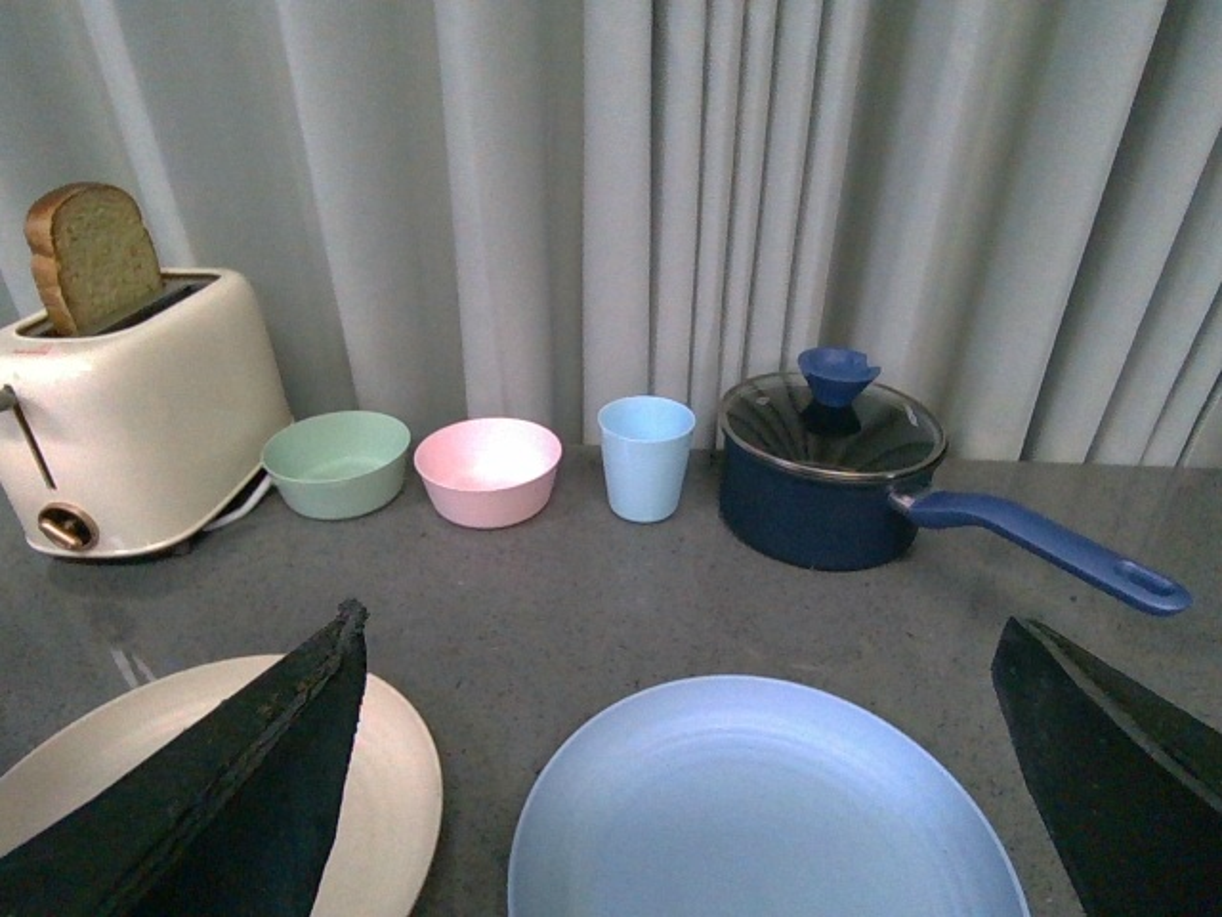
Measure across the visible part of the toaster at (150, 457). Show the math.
Actual size ≈ 15.5 cm
Edge pixels: (107, 329), (180, 542)
Apparent size = √((180 - 107)² + (542 - 329)²) = 225 px
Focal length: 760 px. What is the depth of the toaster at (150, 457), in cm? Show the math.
Distance = focal length × actual size / apparent size = 760 × 15.5 / 225 = 52.4 cm
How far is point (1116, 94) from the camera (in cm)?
53.0
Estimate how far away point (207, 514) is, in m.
0.568
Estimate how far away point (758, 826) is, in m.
0.372
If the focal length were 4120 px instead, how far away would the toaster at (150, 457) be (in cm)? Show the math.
Distance = focal length × actual size / apparent size = 4120 × 15.5 / 225 = 283.8 cm
